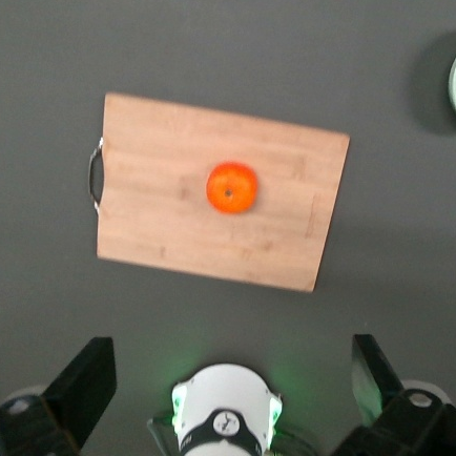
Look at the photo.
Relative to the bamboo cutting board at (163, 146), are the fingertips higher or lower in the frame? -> The fingertips are lower in the frame.
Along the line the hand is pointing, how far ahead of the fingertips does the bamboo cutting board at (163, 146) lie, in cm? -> 40.5 centimetres.
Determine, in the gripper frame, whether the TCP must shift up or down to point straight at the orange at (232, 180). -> Shift up.
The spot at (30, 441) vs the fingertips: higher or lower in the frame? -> In the frame, the spot at (30, 441) appears lower than the fingertips.
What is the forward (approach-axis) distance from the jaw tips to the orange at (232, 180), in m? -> 0.357 metres.
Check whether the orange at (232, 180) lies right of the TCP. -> No.
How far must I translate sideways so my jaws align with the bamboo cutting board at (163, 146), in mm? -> Maybe 124 millimetres to the left.
